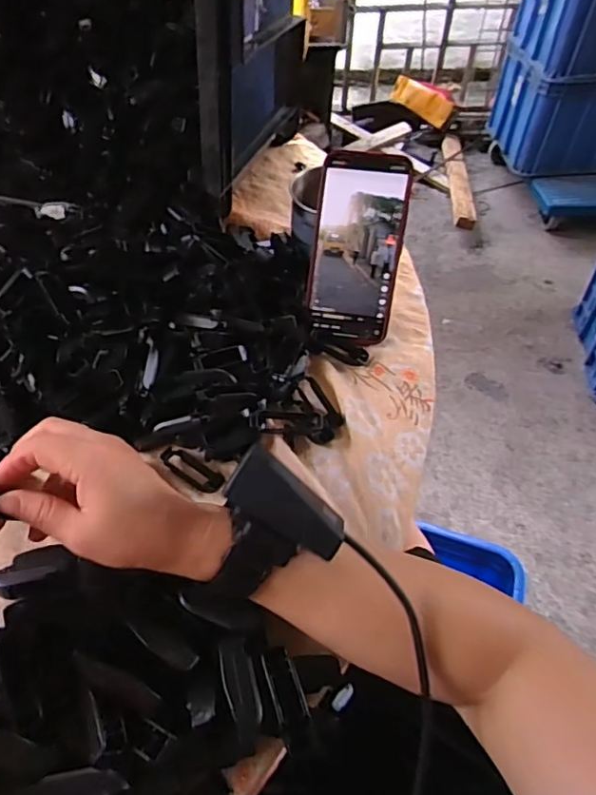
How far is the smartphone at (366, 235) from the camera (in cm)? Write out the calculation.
Edges: (368, 152), (342, 340)
True size across the line of sight ≈ 16.9 cm
Size in the image = √((368 - 342)² + (340 - 152)²) = 190 px
Focal length ≈ 560 px
Depth = focal length · true size / size in the image = 560 · 16.9 / 190 = 49.8 cm
